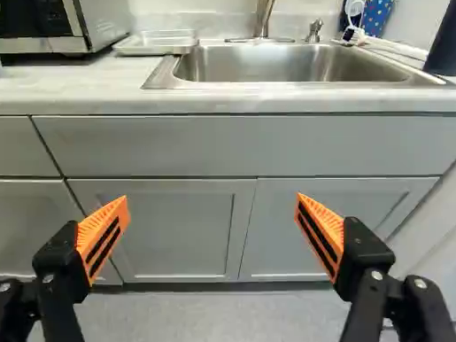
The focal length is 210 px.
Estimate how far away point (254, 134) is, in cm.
41.6
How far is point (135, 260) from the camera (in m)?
0.70
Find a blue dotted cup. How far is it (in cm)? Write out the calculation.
Position in the image: (377, 11)
Opposite edges: (364, 12), (389, 17)
Size in the image = √((389 − 364)² + (17 − 12)²) = 25 px
Physical size ≈ 7.9 cm
Depth = focal length × physical size / size in the image = 210 × 7.9 / 25 = 66.4 cm
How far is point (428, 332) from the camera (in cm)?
7.8
